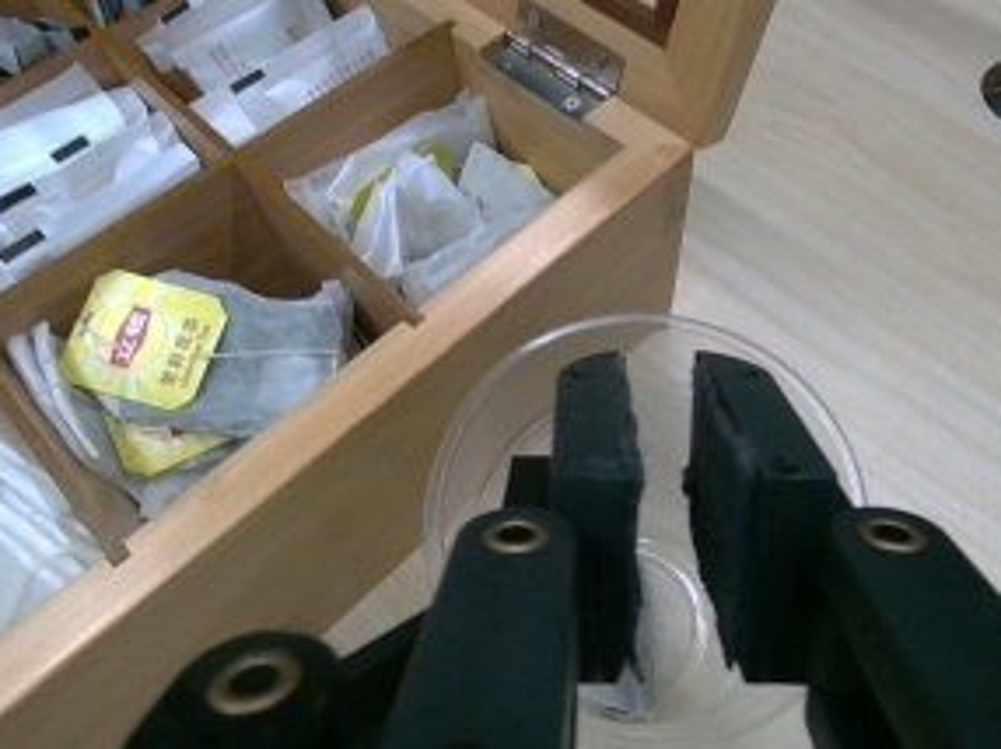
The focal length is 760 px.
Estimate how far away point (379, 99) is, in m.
0.205
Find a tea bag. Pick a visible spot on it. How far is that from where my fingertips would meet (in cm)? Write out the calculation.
Where the fingertips would meet: pixel (650, 407), depth ≈ 11.2 cm
Tea bag: pixel (278, 355), depth ≈ 17.3 cm
Ahead = object depth − fingertip depth = 17.3 − 11.2 = 6.1 cm
Right of the fingertips ≈ -8.0 cm
Down from the fingertips ≈ -0.8 cm
Straight-line distance = √(ahead² + right² + down²) = √(6.1² + (-8.0)² + (-0.8)²) = 10.1 cm
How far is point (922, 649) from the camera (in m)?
0.056
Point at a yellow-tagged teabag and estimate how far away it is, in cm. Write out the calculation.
Pixel: (152, 323)
Edge pixels: (78, 322), (209, 358)
Apparent size = √((209 − 78)² + (358 − 322)²) = 136 px
True size ≈ 3.2 cm
Distance = focal length × true size / apparent size = 760 × 3.2 / 136 = 17.9 cm
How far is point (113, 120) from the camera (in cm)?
21.3
